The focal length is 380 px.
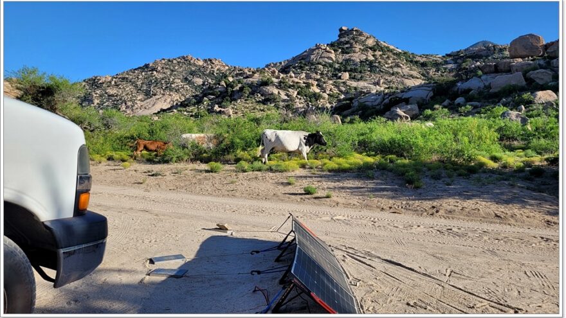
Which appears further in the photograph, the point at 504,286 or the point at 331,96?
the point at 331,96

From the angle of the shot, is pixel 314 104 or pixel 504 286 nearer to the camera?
pixel 504 286

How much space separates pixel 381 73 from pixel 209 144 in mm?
62793

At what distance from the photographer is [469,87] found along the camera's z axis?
4338 centimetres

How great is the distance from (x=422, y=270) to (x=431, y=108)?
37818 millimetres

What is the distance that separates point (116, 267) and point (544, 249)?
658 cm

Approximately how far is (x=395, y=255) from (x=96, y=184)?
10.3 m

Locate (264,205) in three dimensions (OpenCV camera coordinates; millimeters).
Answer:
(-478, 1166, 9648)

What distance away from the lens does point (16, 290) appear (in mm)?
2543

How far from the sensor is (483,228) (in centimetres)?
766

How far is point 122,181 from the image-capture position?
13.2 meters

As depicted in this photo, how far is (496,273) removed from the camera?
16.9 ft

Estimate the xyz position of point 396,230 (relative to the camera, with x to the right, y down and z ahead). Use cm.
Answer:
(217, 138, 733)

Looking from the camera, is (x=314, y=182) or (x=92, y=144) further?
(x=92, y=144)

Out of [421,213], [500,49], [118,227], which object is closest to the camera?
[118,227]

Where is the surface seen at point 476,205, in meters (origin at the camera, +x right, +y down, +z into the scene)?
(4.73, 1.13, 9.34)

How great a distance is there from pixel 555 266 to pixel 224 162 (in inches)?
554

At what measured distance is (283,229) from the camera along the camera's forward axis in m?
7.36

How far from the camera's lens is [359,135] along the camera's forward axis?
2155cm

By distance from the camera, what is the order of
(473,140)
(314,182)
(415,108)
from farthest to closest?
(415,108), (473,140), (314,182)

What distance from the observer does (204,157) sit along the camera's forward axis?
60.2ft

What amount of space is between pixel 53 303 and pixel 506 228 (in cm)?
782

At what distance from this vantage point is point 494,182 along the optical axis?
11445 mm
